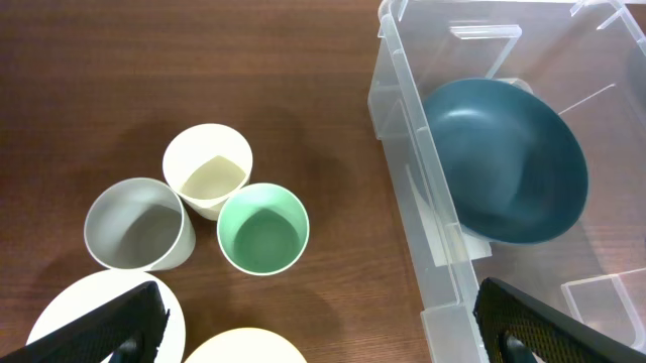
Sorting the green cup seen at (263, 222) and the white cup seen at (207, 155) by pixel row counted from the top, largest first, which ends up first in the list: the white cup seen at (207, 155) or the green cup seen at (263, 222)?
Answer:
the green cup
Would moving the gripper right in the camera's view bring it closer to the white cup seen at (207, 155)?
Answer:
no
